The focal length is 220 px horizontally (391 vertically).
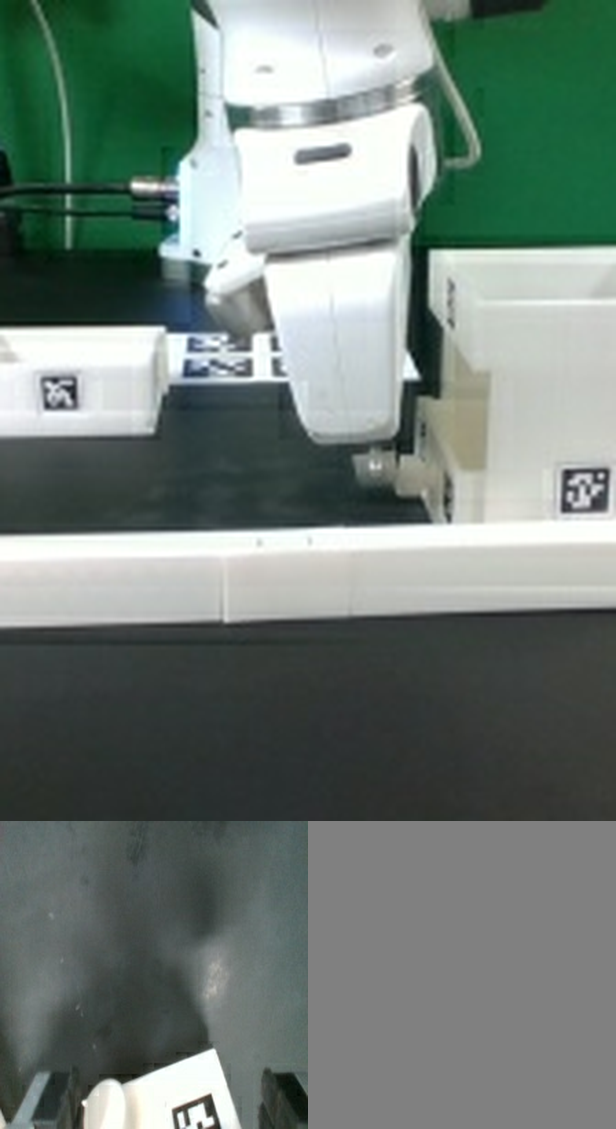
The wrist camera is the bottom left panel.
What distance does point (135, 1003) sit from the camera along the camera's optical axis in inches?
4.36

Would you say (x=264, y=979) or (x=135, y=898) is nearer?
(x=135, y=898)

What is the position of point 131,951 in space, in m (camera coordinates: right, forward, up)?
(-0.012, 0.103, 0.006)

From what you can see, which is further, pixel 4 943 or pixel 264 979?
pixel 264 979

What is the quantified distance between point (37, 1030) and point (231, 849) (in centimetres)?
10.3

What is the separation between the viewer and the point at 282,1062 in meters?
0.137

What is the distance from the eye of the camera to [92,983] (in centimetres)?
10.4

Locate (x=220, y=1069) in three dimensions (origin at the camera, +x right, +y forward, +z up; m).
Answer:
(0.033, 0.110, -0.027)

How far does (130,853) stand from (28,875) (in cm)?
4.1

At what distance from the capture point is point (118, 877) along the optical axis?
94mm

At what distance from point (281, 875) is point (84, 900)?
91mm

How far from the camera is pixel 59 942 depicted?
9.7 centimetres

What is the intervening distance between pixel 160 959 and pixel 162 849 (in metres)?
0.029

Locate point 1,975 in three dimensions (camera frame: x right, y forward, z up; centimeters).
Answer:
(-6.9, 9.7, -0.1)

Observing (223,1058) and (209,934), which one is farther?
(223,1058)

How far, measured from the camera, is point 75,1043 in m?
0.112

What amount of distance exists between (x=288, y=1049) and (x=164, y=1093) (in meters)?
0.083

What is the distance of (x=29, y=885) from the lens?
8.9 cm

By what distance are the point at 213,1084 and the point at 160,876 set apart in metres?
0.060

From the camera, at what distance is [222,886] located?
0.101 meters

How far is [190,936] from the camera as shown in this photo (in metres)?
0.105
